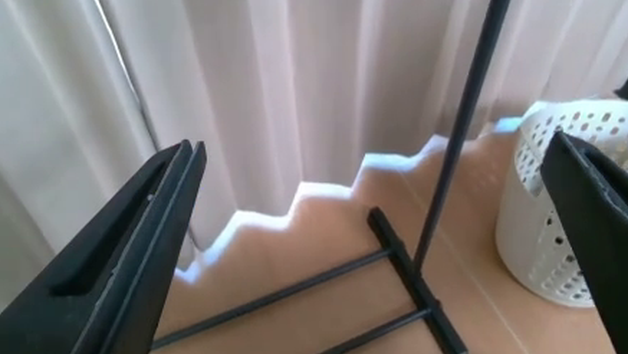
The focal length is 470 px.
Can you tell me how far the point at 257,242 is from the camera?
1.193m

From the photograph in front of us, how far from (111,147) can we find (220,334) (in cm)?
47.1

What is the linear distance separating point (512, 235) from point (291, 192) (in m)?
0.529

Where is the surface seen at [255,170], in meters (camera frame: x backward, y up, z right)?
(-1.066, 0.015, -0.130)

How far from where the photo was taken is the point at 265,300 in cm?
107.3

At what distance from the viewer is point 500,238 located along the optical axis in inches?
43.71

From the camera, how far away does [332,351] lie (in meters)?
0.996

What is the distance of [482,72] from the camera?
617mm

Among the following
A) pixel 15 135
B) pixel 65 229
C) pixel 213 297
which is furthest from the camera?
pixel 213 297

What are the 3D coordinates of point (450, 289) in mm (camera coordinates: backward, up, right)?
(-1096, -266, 322)

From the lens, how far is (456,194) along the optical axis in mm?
1275

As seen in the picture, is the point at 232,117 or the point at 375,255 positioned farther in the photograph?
the point at 375,255

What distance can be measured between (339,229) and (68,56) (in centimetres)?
73.4

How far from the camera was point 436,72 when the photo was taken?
1.065m

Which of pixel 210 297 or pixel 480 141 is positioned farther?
pixel 480 141

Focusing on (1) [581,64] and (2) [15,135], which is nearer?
(2) [15,135]

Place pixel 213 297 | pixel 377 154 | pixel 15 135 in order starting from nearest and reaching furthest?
pixel 15 135 < pixel 213 297 < pixel 377 154

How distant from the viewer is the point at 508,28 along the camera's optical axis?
3.436 feet

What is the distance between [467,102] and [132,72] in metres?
0.494

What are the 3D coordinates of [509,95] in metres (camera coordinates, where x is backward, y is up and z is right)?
(-1.292, 0.228, 0.548)

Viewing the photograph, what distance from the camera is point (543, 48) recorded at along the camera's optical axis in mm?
1178

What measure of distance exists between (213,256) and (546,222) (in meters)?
0.757

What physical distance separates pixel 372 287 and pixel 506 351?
12.65 inches
